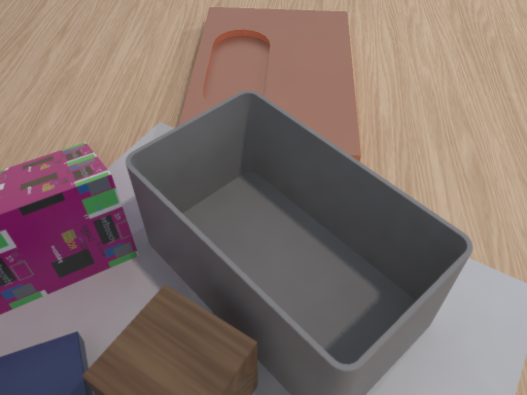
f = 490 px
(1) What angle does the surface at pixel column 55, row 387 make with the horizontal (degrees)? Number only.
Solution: 0
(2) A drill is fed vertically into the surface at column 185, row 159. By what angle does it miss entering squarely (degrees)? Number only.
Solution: 90
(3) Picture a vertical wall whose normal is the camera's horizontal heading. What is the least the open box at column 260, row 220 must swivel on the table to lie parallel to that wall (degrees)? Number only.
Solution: 47
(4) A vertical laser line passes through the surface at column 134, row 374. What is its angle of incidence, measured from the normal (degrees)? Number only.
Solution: 0
